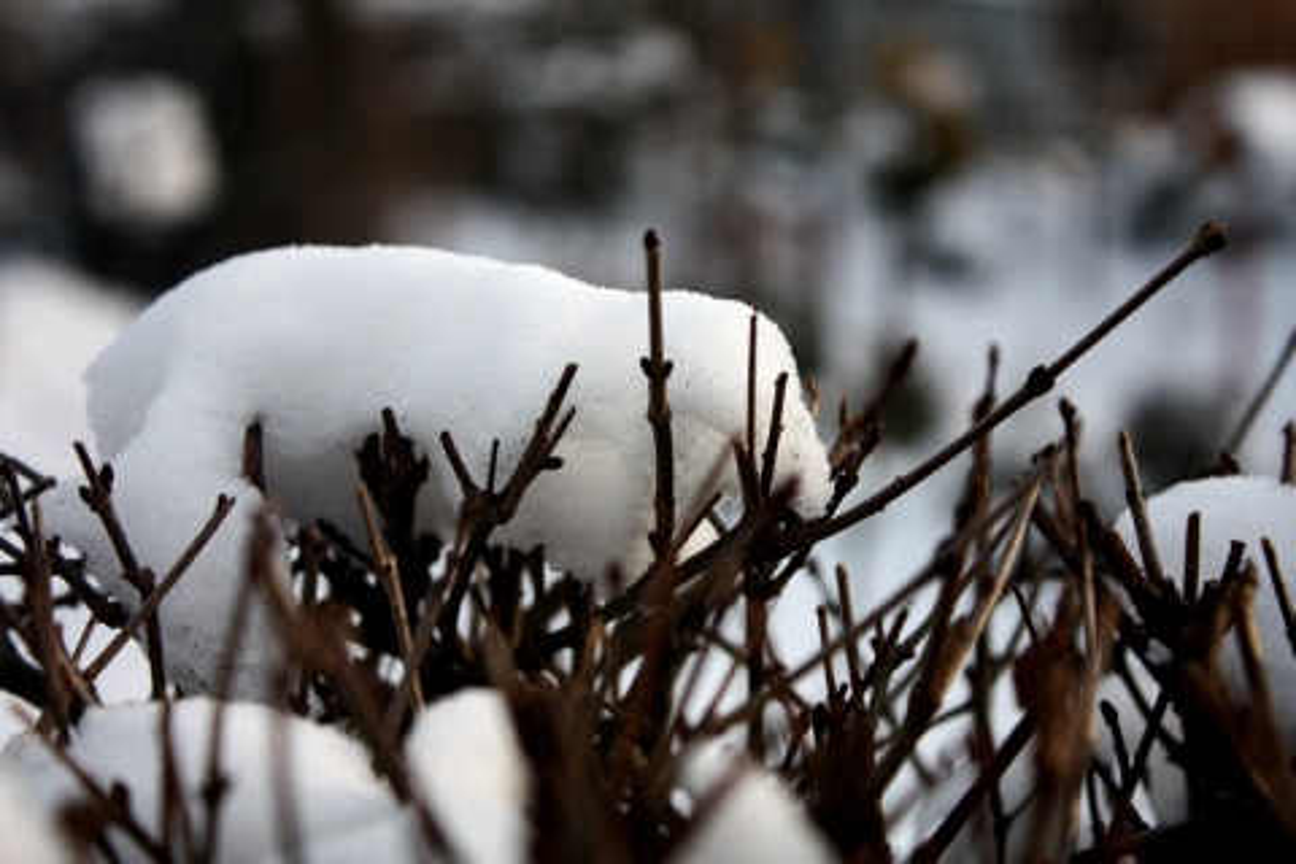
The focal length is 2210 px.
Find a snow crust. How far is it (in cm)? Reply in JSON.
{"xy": [433, 387], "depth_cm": 53.0}
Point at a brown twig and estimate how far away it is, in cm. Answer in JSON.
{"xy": [1021, 395], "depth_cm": 46.1}
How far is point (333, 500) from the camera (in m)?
0.569
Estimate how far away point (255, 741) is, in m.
0.418
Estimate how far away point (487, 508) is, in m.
0.481
